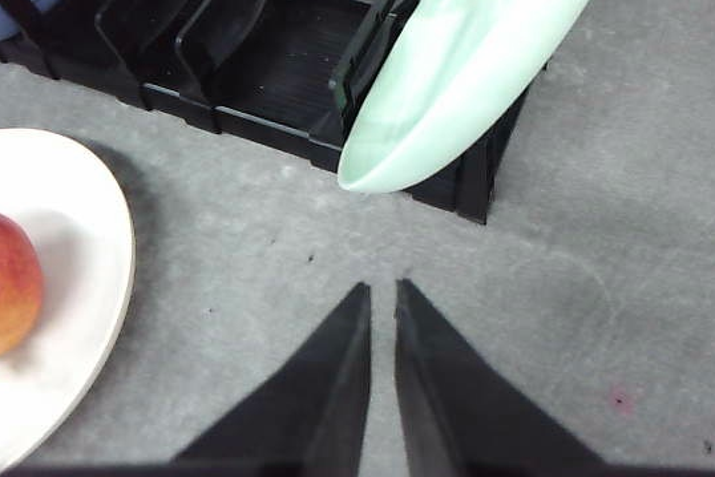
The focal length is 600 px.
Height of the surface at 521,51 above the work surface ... 6 inches
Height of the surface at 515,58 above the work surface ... 6 inches
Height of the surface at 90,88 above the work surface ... 0 inches
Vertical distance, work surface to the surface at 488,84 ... 6 inches
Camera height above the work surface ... 11 inches
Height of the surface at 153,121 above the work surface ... 0 inches
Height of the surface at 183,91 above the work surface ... 1 inch
